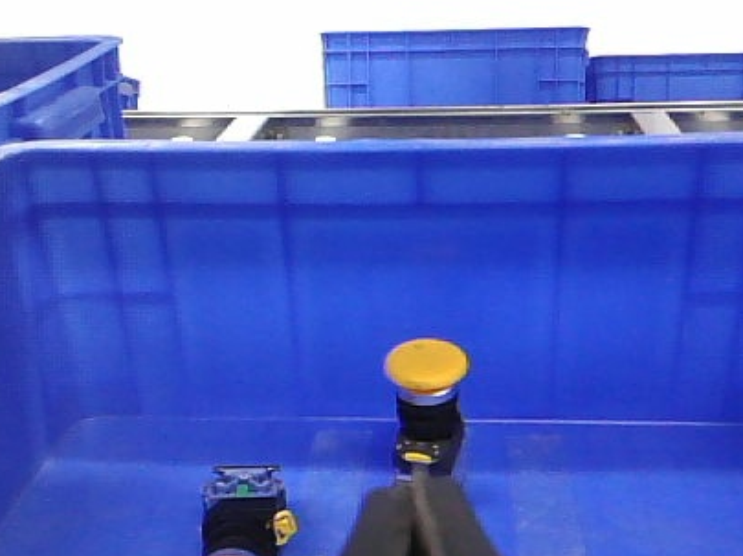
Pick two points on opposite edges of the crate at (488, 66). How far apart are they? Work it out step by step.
True span ≈ 37.1 cm
Edges: (326, 70), (584, 65)
Span in pixels = sqrt((584 - 326)^2 + (70 - 65)^2) = 258 px
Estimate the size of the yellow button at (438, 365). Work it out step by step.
True span ≈ 3.7 cm
Edges: (386, 365), (468, 365)
Span in pixels = 468 - 386 = 82 px
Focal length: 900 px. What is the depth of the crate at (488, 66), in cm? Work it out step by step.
Depth = focal length * true span / span in pixels = 900 * 37.1 / 258 = 129.4 cm
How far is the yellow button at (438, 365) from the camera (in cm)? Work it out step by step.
Depth = focal length * true span / span in pixels = 900 * 3.7 / 82 = 40.6 cm
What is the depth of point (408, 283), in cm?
45.5
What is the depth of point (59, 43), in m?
0.723
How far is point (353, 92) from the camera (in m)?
1.310
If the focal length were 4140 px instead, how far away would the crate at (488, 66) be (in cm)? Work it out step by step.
Depth = focal length * true span / span in pixels = 4140 * 37.1 / 258 = 595.3 cm
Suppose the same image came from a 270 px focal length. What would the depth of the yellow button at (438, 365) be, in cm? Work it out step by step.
Depth = focal length * true span / span in pixels = 270 * 3.7 / 82 = 12.2 cm
